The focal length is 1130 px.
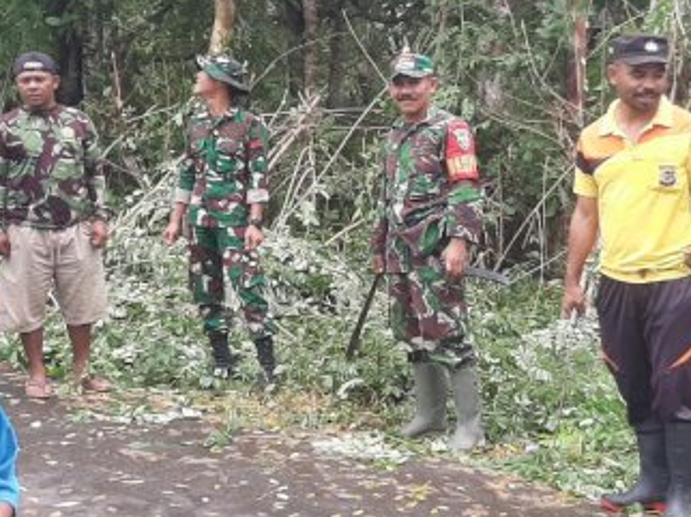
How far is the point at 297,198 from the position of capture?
8442 millimetres

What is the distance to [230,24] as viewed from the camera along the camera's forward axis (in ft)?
26.0

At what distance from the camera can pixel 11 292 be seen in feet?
19.1

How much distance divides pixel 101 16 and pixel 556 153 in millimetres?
4477

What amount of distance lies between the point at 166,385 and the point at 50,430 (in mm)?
1091

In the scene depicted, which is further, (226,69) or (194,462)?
(226,69)

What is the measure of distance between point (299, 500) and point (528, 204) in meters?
4.49

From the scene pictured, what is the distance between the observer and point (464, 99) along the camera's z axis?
27.0 ft

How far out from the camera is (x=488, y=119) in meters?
8.29

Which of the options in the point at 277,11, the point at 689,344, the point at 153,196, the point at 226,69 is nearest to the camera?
the point at 689,344

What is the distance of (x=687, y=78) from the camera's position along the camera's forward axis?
694 cm

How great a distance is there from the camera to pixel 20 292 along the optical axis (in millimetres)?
5809

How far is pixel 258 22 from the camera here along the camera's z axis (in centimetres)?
1032

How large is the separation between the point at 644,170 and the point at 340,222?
451cm

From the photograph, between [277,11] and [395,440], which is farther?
[277,11]

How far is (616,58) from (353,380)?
2.63 metres

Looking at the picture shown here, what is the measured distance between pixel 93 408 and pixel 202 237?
109cm

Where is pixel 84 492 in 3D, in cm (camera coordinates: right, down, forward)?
(-106, 95, 463)

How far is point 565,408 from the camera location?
233 inches

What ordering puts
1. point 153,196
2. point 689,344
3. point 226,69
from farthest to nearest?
point 153,196 > point 226,69 > point 689,344

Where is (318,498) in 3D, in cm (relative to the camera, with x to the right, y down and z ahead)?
(-11, 97, 461)

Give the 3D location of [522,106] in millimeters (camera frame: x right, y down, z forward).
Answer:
(1301, -1125, 8304)

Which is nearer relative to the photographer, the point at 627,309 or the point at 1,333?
the point at 627,309
